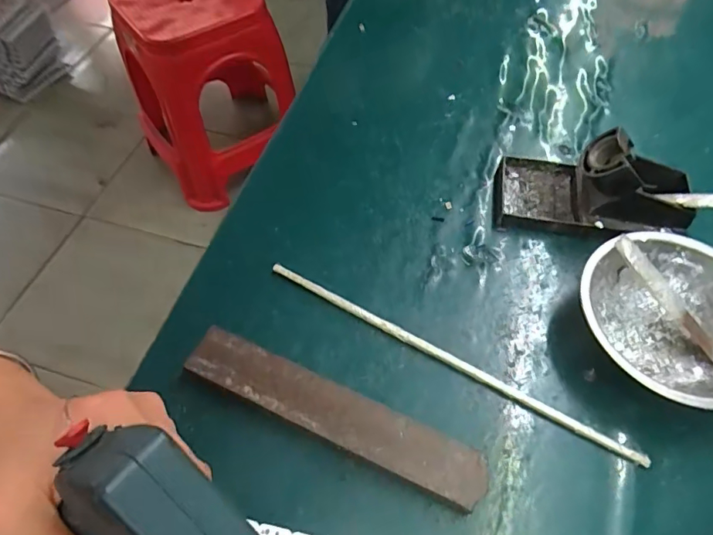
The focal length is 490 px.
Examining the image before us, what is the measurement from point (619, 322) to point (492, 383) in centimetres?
11.0

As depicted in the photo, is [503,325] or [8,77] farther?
[8,77]

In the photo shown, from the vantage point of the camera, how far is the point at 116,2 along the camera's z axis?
96.5 cm

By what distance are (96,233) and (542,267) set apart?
116.1 cm

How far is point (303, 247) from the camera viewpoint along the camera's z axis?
0.394 metres

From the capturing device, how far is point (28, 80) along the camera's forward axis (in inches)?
53.68

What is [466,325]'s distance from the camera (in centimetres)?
35.4

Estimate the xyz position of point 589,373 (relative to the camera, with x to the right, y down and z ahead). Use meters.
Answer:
(0.162, 0.074, 0.335)

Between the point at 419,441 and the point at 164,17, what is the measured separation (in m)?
0.988

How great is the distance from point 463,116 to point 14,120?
4.833 feet

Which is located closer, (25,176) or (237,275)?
(237,275)

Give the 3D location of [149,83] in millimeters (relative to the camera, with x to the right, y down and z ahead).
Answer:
(-447, -399, 1070)

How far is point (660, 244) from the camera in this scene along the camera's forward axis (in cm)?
35.6

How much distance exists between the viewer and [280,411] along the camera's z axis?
1.004 ft

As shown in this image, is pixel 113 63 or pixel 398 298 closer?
pixel 398 298

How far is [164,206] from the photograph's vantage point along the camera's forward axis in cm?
125.3

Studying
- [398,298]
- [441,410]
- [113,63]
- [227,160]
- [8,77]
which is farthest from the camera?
[113,63]

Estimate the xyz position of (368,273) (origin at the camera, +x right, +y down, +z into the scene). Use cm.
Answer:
(1.0, 0.5, 38.1)

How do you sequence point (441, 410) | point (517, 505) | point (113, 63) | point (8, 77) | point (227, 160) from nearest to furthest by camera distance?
point (517, 505)
point (441, 410)
point (227, 160)
point (8, 77)
point (113, 63)

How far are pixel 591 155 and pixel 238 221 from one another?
0.944ft

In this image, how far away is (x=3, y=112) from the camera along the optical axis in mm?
1422

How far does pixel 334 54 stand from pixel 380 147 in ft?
0.362

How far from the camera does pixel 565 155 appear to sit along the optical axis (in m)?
0.459
